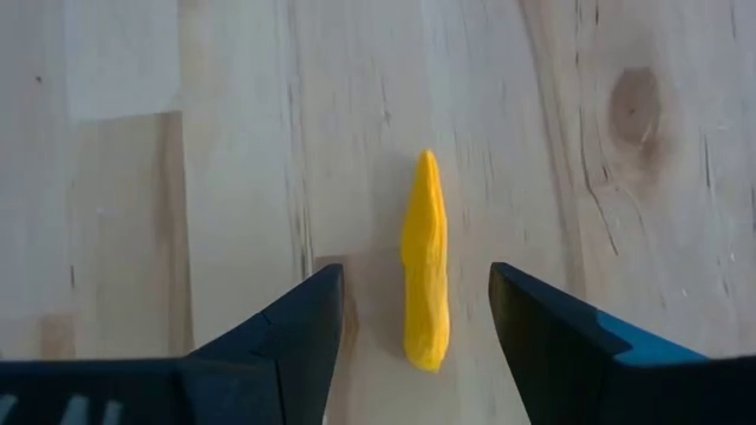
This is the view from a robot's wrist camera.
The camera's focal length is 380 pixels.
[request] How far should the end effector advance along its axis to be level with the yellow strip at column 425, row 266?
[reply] ~0.008m
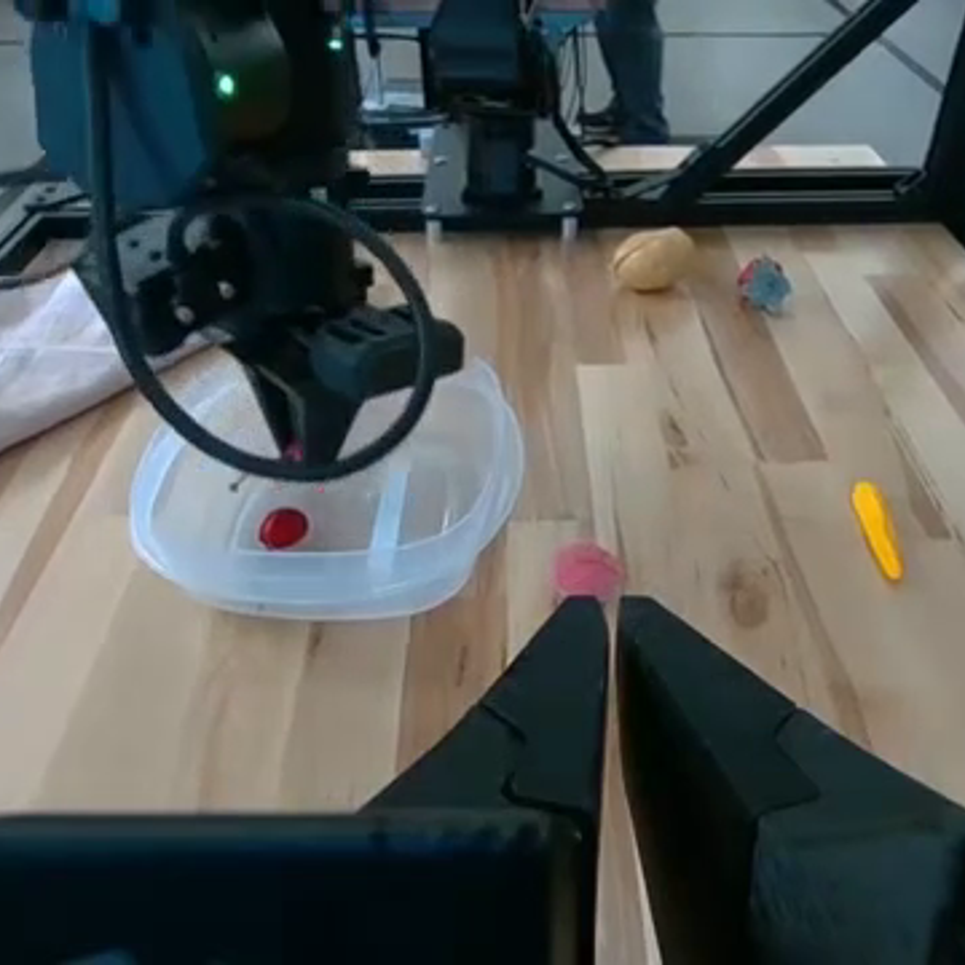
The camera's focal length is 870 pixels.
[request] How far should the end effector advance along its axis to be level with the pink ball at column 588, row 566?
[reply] ~0.276m
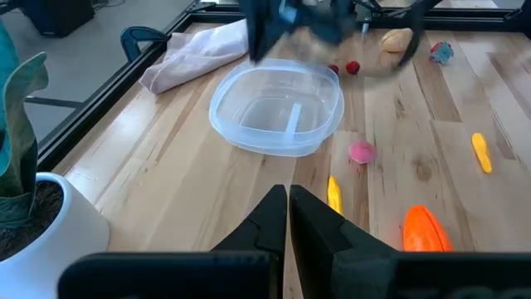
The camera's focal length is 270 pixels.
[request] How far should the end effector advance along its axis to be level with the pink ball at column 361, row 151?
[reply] ~0.226m
